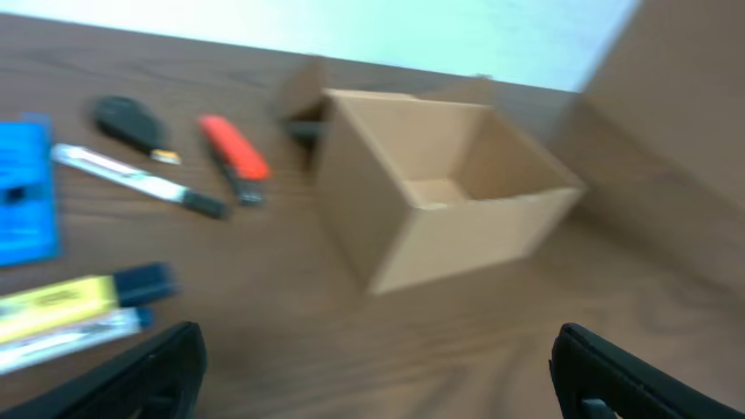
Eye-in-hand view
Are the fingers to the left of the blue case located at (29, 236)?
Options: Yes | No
No
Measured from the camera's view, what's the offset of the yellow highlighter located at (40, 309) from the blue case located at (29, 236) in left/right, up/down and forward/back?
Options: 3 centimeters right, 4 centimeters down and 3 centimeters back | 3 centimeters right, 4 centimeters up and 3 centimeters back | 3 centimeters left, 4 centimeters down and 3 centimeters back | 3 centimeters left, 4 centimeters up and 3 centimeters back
3 centimeters right, 4 centimeters down and 3 centimeters back
